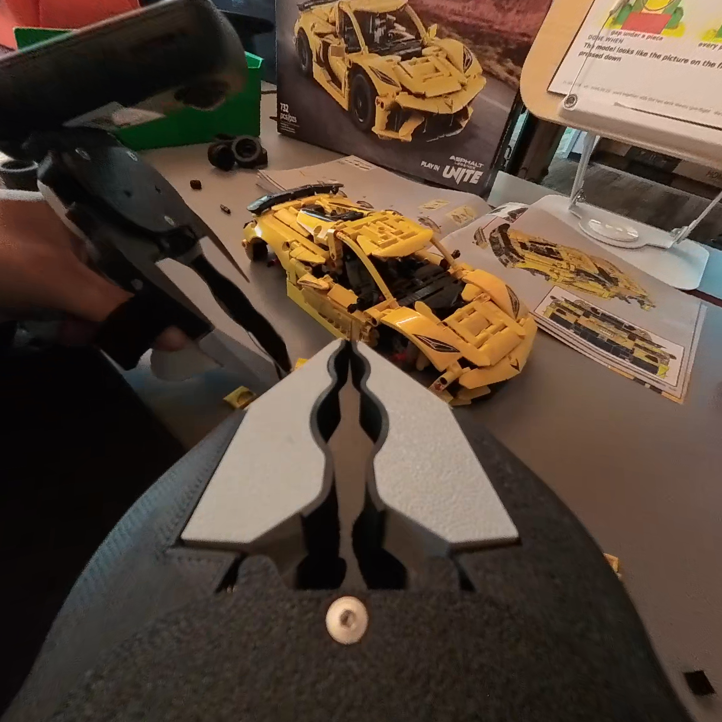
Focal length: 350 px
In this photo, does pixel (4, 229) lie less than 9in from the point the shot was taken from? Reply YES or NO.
YES.
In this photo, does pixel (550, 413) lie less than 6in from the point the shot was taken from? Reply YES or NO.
NO.
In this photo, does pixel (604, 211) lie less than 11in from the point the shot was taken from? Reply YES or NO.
NO.
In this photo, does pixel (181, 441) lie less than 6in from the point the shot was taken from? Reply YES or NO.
NO.
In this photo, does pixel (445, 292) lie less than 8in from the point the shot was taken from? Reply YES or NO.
NO.
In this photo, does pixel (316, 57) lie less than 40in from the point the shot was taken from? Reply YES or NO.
YES.
